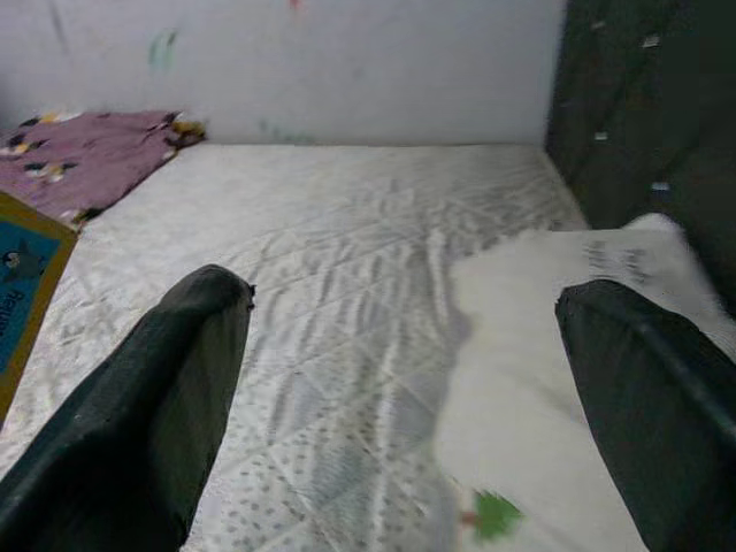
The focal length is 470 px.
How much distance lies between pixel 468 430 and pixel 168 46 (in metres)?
1.412

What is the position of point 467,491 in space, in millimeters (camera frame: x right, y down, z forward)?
(85, 185, 398)

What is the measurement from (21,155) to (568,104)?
1491 mm

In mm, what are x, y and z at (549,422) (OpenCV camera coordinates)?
(150, 123, 387)

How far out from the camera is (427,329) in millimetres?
727

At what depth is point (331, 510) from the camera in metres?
0.495

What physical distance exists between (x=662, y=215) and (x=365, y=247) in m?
0.499

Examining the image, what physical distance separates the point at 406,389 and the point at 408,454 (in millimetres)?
99

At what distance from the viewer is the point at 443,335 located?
0.716 m

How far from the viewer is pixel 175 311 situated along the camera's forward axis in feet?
0.241

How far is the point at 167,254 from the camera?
936 millimetres

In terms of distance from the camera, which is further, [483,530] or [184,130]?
[184,130]

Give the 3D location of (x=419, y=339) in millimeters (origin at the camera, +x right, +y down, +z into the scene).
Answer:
(78, 101, 707)

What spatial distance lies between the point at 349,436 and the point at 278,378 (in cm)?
13.8

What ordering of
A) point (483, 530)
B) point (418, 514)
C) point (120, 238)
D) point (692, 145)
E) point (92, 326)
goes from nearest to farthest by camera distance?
point (483, 530), point (418, 514), point (692, 145), point (92, 326), point (120, 238)

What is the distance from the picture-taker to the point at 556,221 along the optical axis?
968 mm

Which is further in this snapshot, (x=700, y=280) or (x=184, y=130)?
(x=184, y=130)

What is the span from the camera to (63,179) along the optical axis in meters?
1.233

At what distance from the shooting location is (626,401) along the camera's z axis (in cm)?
7.9

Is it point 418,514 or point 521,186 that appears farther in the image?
point 521,186

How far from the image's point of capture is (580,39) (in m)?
1.026

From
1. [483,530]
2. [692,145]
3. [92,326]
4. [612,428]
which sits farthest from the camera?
[92,326]

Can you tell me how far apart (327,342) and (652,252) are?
1.463 feet
